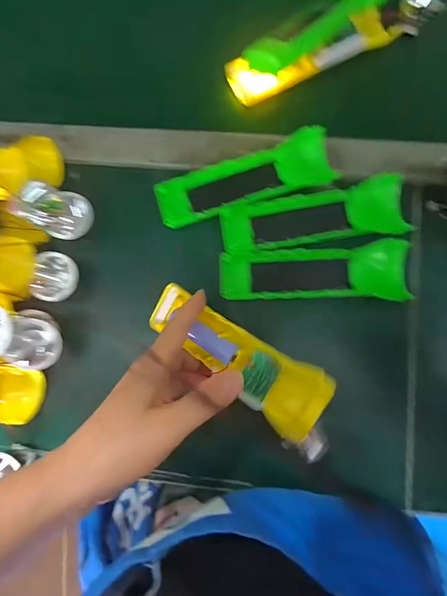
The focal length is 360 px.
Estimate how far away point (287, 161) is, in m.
0.328
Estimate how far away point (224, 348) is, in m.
0.279
